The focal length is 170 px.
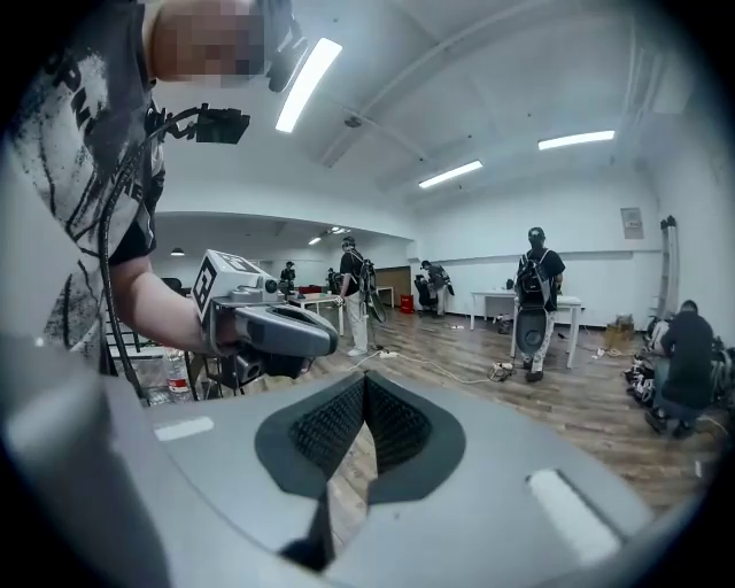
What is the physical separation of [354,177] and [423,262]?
278.2cm

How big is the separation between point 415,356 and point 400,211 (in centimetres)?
366.5

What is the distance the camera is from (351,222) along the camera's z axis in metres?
3.421

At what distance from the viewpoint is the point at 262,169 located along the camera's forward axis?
7.211 ft

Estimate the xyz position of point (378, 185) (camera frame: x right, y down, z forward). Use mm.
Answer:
(259, -2459, 3822)

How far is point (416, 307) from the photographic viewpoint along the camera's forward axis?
5.160 m

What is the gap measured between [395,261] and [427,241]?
4.031ft

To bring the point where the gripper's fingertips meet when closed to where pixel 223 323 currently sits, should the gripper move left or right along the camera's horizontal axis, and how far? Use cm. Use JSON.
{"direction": "left", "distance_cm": 15.0}

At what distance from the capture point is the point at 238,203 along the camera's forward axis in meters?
2.065

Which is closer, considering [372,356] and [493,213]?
[372,356]

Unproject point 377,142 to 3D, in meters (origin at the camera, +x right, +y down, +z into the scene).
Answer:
(0.171, -2.560, 2.549)

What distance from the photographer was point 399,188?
3.950 m

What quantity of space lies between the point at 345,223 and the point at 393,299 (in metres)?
3.449

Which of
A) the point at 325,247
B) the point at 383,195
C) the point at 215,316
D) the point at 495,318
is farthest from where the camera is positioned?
the point at 325,247

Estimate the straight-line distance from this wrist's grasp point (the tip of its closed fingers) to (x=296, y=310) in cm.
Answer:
13.7

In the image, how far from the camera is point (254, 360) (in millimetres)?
182

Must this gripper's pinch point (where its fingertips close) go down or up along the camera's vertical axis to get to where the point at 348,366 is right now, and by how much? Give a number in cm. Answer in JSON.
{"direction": "down", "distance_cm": 91.7}

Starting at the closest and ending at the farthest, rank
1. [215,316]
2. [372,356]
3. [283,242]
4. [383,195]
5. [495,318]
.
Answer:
[215,316] < [372,356] < [495,318] < [383,195] < [283,242]

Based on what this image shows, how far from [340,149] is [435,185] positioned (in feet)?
7.901

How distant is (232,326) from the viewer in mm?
160

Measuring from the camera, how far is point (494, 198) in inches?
122.49

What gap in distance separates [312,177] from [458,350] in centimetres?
375.5

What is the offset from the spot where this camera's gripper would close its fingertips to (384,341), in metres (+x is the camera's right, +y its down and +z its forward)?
(0.283, 0.841, 2.714)

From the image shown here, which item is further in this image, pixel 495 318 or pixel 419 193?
pixel 419 193

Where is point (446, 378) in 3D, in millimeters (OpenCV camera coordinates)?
(825, 951, 1620)

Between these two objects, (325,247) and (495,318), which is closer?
(495,318)

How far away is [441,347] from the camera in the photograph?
2.435m
